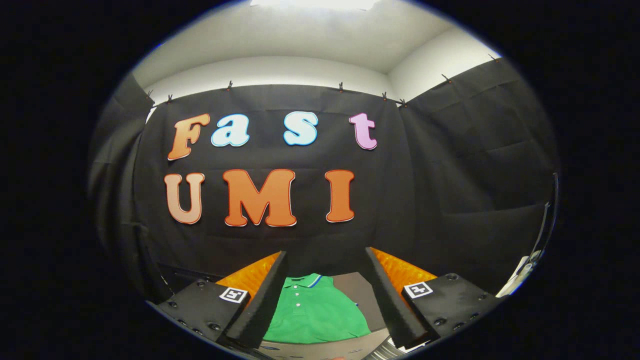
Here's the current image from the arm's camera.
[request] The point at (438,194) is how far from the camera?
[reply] Roughly 94.0 cm from the viewpoint.
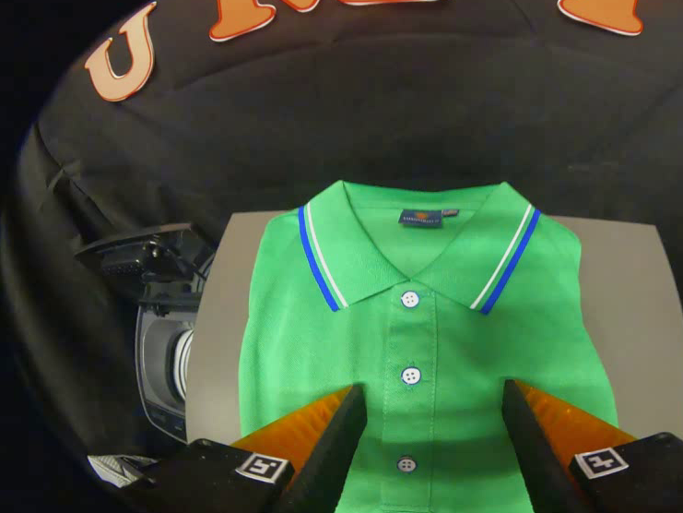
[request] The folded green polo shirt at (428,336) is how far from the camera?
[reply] Roughly 14.4 cm from the viewpoint.
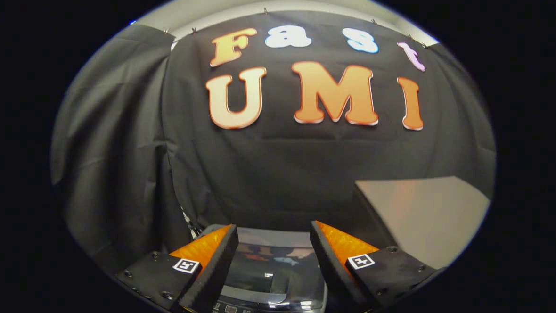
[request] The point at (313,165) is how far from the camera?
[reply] Roughly 62.3 cm from the viewpoint.
